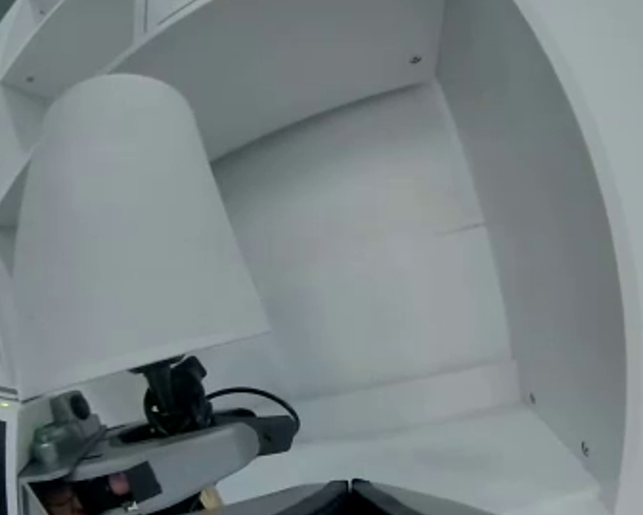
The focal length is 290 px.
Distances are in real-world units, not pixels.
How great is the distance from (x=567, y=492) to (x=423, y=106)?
0.49m

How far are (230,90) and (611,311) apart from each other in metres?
0.43

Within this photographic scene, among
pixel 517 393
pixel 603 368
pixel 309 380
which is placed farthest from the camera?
pixel 309 380

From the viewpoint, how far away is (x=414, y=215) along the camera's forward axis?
15.67 inches

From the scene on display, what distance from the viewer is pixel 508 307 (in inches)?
13.33

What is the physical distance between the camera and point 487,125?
282 mm

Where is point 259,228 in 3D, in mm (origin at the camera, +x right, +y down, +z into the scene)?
(-97, -46, 464)

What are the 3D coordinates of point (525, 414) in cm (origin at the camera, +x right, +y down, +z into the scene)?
(26.3, 19.0, 27.9)

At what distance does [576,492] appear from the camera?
132 mm

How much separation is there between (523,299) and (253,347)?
0.40m

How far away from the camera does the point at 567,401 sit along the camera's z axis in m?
0.19

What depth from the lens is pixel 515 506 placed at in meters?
0.15

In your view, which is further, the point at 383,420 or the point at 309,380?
the point at 309,380

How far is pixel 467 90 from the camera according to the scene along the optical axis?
302mm

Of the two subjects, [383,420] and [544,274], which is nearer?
[544,274]

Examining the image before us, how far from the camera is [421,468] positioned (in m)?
0.25

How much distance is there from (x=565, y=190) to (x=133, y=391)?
27.72 inches
